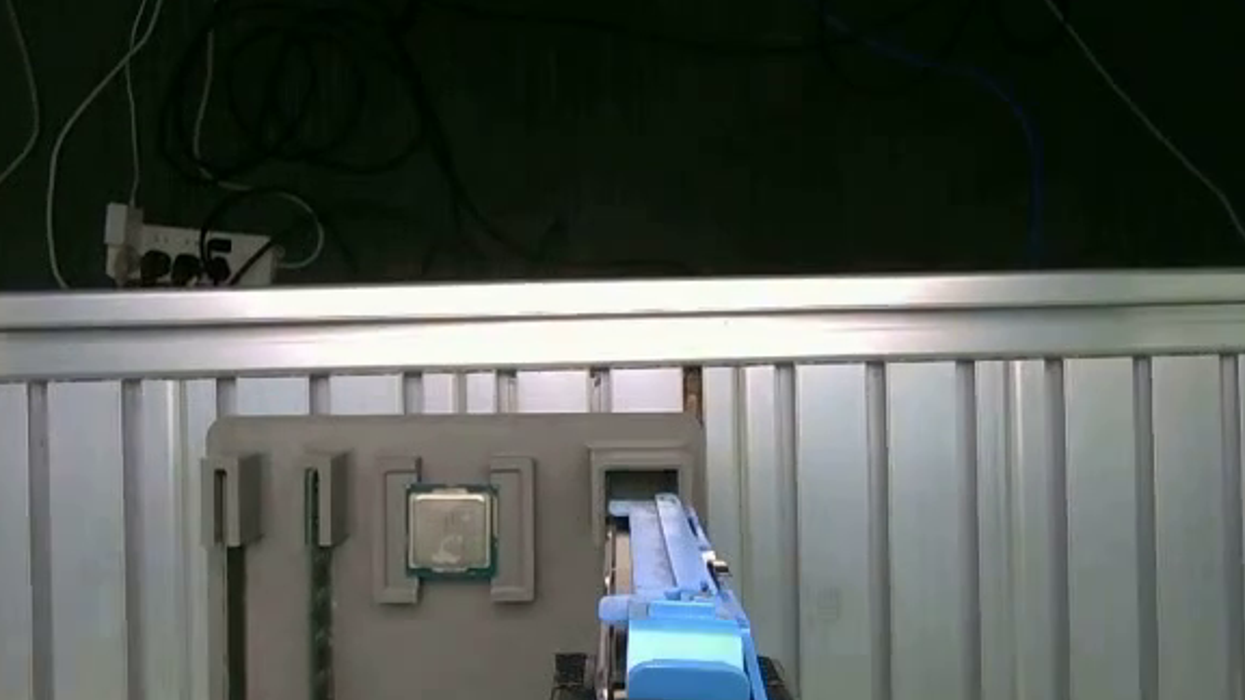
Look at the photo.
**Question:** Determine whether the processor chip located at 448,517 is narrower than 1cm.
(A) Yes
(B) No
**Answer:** (B)

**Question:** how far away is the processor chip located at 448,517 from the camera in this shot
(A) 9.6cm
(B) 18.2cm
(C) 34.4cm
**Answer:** (C)

